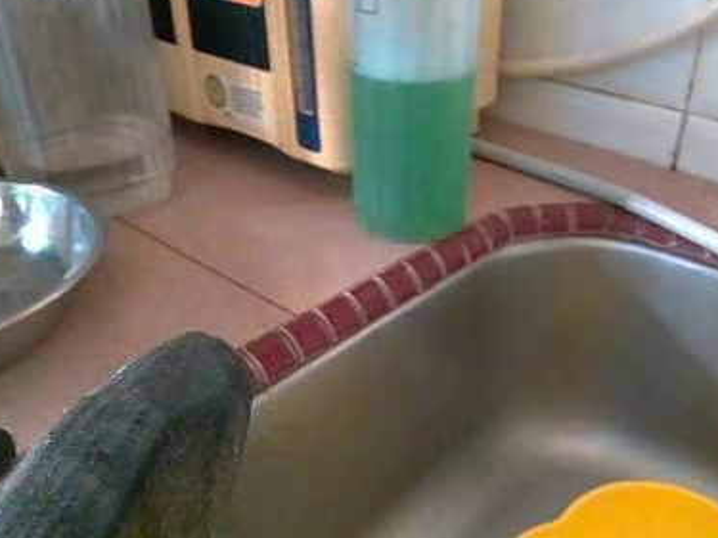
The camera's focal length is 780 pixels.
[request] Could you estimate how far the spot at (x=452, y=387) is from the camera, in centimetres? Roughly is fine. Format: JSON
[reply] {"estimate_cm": 41}
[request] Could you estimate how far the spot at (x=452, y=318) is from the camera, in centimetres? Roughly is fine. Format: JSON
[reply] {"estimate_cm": 39}
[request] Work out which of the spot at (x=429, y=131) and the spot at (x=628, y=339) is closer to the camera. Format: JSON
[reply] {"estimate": "spot at (x=429, y=131)"}
